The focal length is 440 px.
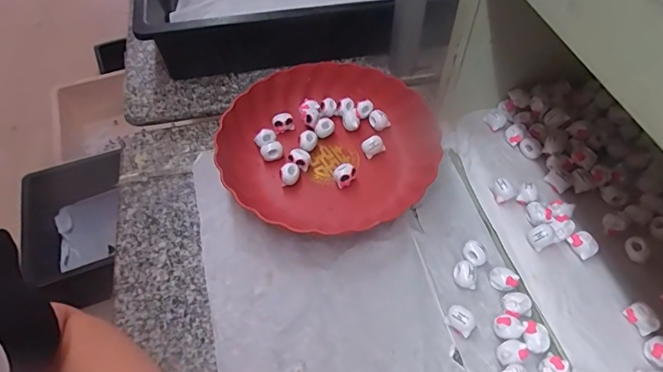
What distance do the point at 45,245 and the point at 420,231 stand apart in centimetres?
124.7

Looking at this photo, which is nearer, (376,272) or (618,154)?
(376,272)

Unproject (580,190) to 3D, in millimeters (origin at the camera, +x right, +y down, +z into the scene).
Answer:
(274, 5, 470)

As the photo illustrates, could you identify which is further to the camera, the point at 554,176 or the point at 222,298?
the point at 554,176

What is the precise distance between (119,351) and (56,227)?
3.849ft

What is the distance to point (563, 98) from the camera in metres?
0.515

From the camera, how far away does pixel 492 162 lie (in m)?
0.497

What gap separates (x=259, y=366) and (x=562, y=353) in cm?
26.7

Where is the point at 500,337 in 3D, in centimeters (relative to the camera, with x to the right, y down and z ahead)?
(15.3, 13.6, 39.2)

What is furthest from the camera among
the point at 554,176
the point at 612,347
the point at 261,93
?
the point at 261,93

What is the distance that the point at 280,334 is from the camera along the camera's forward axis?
405 mm

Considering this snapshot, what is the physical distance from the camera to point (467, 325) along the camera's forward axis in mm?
393

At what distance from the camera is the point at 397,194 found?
1.577 feet

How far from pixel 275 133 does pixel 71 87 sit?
52.87 inches

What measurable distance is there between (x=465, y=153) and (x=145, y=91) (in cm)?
42.4

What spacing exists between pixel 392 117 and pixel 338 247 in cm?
19.4

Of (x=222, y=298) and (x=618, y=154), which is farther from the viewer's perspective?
(x=618, y=154)

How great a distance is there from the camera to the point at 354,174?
19.56 inches

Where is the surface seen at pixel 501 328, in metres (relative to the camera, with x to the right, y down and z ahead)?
(0.153, 0.128, 0.391)

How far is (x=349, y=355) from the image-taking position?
15.42 inches

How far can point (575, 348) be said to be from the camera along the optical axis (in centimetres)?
37.9

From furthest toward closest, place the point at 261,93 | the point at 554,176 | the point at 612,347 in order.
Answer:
the point at 261,93 → the point at 554,176 → the point at 612,347

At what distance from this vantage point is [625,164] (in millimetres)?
479
